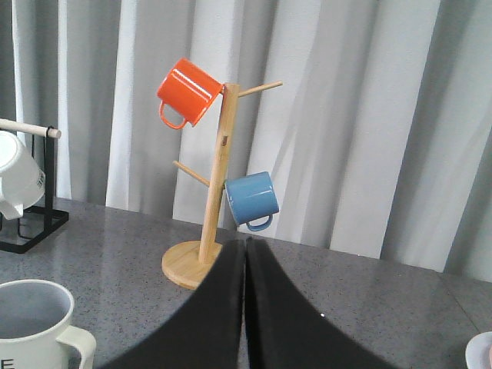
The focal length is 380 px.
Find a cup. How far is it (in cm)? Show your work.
Pixel: (188, 90)
Edge pixels: (163, 82), (205, 112)
Apparent size = √((205 - 163)² + (112 - 82)²) = 52 px
Physical size ≈ 6.6 cm
Depth = focal length × physical size / apparent size = 380 × 6.6 / 52 = 48.2 cm
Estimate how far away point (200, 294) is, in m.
0.081
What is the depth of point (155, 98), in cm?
70.9
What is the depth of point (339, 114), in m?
0.681
